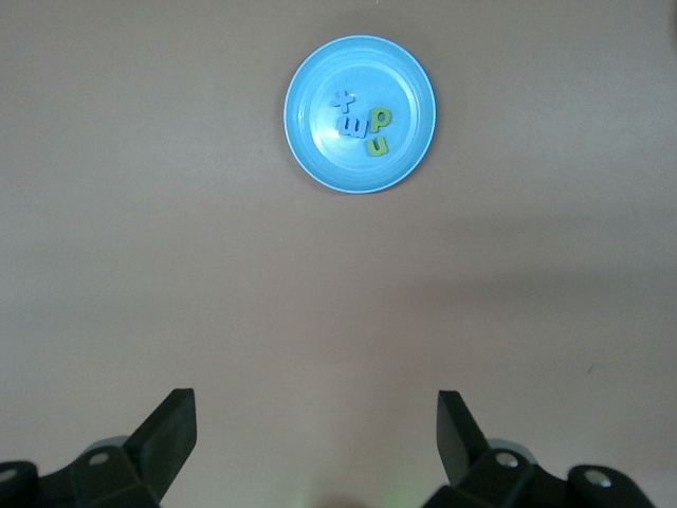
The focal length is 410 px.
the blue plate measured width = 7.8in.
